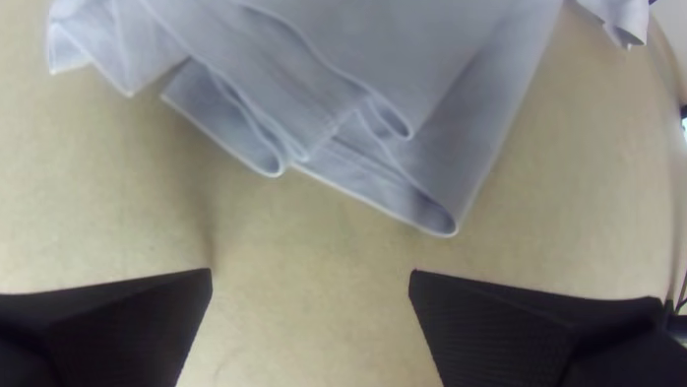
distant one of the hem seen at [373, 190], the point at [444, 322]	the hem seen at [373, 190]
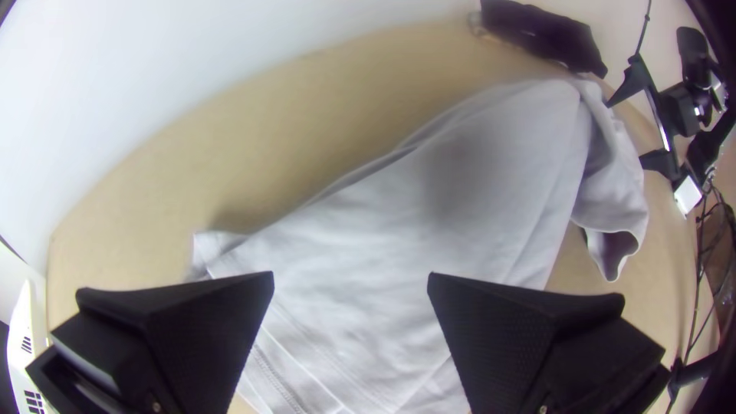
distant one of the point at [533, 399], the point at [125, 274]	the point at [125, 274]
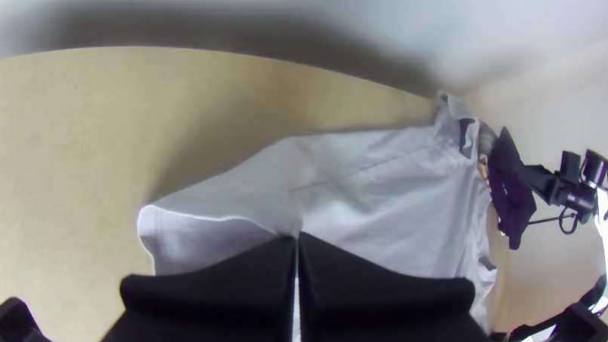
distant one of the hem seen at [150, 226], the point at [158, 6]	the point at [158, 6]
